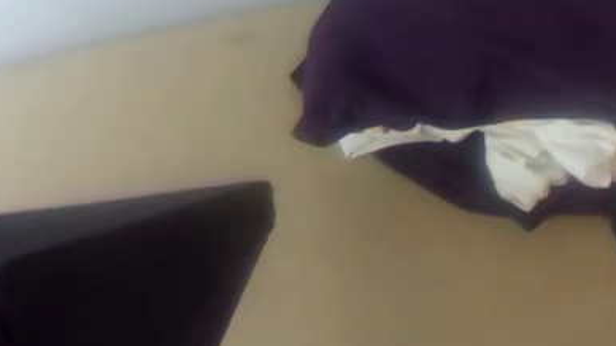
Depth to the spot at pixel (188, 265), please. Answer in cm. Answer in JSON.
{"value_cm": 8.4}
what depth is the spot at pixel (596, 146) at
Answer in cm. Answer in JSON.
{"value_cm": 32.9}
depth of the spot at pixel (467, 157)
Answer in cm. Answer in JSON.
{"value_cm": 41.4}
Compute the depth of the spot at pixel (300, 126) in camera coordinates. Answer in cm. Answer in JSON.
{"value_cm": 37.3}
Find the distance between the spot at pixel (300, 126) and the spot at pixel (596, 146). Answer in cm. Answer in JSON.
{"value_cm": 20.2}
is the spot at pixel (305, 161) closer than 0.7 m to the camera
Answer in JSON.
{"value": true}
